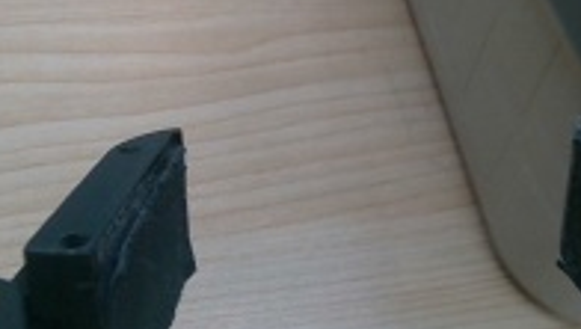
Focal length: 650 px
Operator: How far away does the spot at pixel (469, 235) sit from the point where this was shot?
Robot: 18.4 centimetres.
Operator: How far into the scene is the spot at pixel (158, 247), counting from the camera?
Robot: 8.9 centimetres.
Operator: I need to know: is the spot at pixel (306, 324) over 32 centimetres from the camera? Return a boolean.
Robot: False
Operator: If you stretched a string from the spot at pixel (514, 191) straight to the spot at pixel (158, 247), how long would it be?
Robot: 10.8 centimetres.
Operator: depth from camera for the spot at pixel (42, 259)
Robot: 6.9 centimetres.
